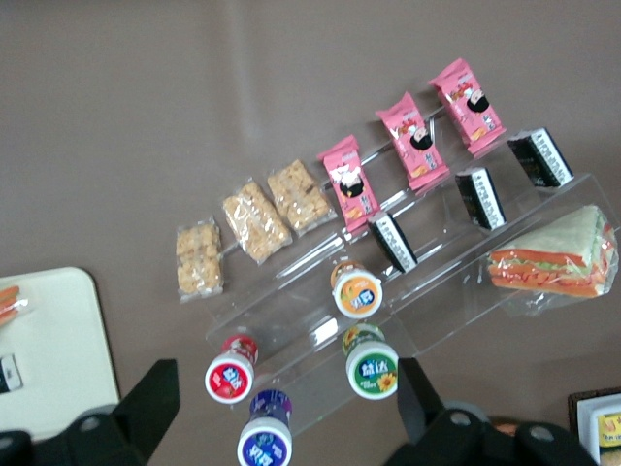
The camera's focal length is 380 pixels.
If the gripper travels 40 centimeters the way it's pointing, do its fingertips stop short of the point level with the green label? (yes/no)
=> No.
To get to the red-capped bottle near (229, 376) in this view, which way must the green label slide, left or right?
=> Left.
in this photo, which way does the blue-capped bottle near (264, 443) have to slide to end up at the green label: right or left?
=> Right.
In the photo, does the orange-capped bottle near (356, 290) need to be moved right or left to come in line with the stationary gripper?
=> Left.
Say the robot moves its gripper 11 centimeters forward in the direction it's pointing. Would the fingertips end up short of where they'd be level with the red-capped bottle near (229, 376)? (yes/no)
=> Yes.
